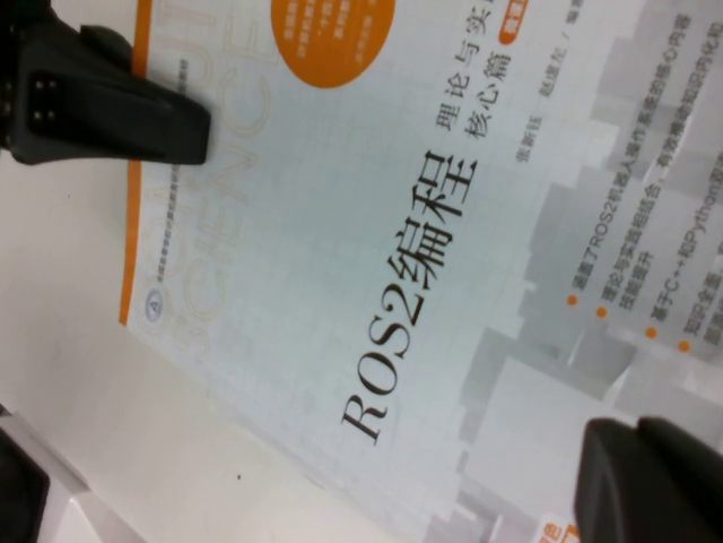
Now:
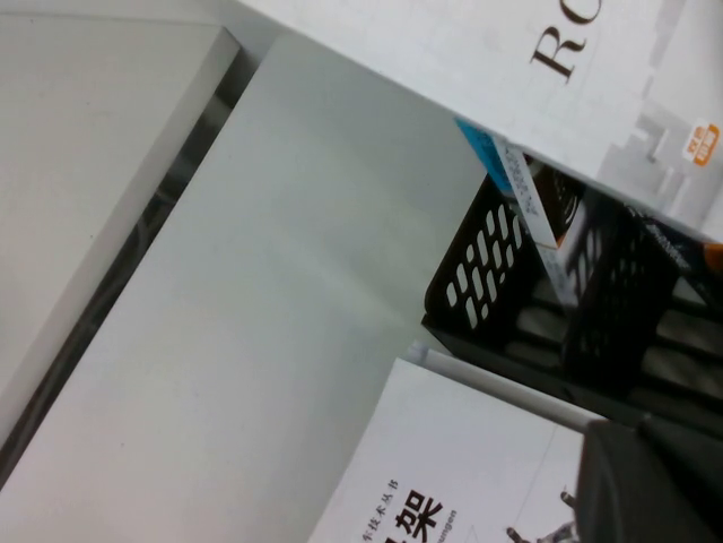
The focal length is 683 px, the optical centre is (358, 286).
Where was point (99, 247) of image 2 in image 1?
out of view
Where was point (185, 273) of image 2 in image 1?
out of view
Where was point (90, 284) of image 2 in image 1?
out of view
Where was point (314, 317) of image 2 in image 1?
out of view
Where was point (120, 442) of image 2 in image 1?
[53, 184]
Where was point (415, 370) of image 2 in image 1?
out of view
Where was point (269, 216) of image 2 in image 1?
out of view
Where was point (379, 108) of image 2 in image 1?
out of view
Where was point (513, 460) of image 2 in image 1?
[483, 66]
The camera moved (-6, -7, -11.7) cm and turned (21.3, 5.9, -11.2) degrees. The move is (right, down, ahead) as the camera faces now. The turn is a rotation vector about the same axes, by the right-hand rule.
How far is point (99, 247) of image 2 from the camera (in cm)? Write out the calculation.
Match in image 1: out of view, so can't triangulate
Depth by eye ≈ 68.8 cm
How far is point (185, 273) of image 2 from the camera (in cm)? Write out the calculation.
Match in image 1: out of view, so can't triangulate
Depth by eye ≈ 60.9 cm
